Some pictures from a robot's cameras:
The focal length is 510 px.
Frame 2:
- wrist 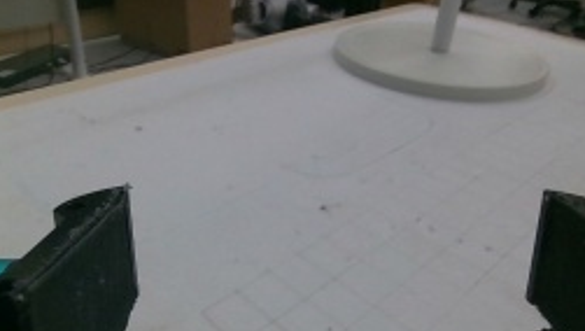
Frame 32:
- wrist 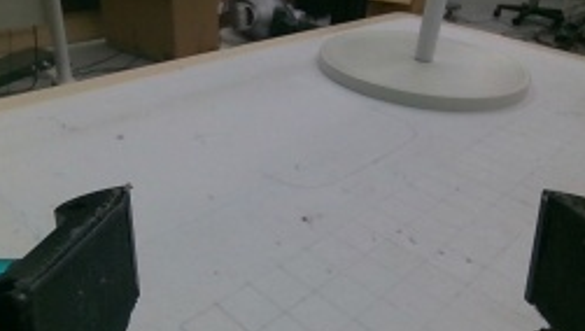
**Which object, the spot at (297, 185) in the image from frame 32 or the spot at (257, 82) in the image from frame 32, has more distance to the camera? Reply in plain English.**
Farther: the spot at (257, 82) in the image from frame 32

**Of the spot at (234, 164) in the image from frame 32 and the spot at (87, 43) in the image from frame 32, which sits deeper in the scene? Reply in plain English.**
Probably the spot at (87, 43) in the image from frame 32.

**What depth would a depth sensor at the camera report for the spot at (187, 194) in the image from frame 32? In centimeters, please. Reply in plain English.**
Around 29.8cm.

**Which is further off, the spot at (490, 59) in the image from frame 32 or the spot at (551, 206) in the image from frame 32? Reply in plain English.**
The spot at (490, 59) in the image from frame 32 sits farther back.

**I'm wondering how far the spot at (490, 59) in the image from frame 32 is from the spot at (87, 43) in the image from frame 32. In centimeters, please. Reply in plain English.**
About 241.3cm.

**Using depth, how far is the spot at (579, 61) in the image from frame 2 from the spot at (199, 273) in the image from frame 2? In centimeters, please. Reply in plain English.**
approx 50.3cm

